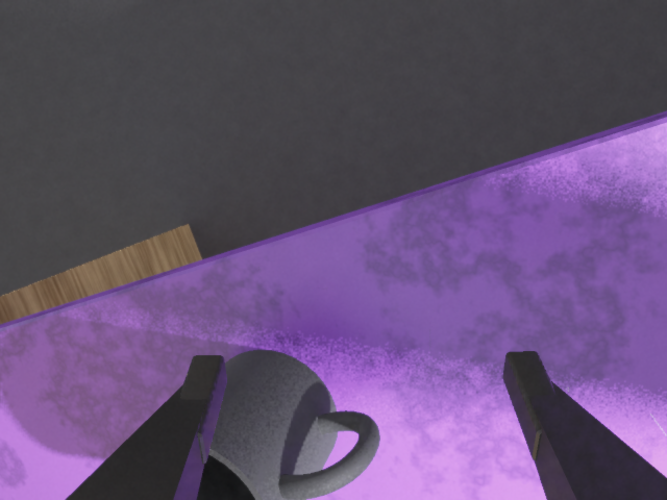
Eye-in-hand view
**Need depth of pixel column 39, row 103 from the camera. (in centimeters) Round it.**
119 centimeters

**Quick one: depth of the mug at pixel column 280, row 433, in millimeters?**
271 millimeters

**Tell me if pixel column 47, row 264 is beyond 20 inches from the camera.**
Yes

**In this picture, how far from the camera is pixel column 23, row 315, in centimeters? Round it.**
76 centimeters

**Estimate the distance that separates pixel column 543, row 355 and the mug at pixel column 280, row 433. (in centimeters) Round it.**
13 centimeters

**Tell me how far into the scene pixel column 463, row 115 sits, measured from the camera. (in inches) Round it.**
38 inches

